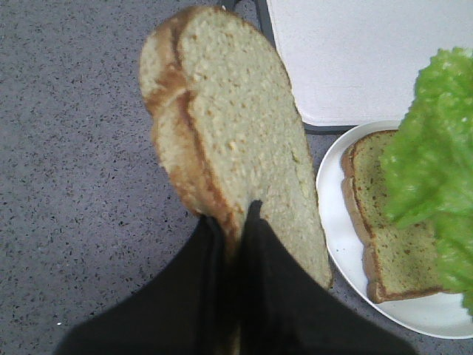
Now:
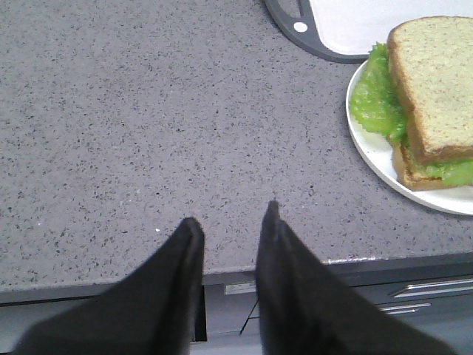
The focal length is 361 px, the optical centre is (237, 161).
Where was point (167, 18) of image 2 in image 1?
[114, 70]
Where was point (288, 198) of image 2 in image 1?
hidden
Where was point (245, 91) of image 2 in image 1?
hidden
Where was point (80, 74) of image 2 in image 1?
[2, 145]
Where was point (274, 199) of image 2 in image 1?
hidden
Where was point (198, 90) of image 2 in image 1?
[147, 168]
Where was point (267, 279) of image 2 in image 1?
on the gripper
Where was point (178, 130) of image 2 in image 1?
[121, 223]
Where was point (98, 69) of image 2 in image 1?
[25, 139]
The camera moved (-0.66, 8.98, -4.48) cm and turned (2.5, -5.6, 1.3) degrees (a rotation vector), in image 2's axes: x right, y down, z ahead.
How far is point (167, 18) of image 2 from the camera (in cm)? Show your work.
Match in image 1: (114, 70)
Lens distortion: small
Corrected for the turn = (114, 70) rotated by (-2.5, 5.6, -1.3) degrees = (151, 91)
Disparity in y = 91 - 18 = 73 px
Pixels from centre = 91 - 161 = -70 px
Depth = (focal length * move down - pixels from centre * move ahead) / disparity = (361 * 8.98 - (-70) * (-4.48)) / 73 = (3241.78 - 313.6) / 73 = 2928.18 / 73 = 40.1 cm
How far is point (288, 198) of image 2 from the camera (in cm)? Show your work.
Match in image 1: hidden, so can't triangulate
Depth: about 29.9 cm
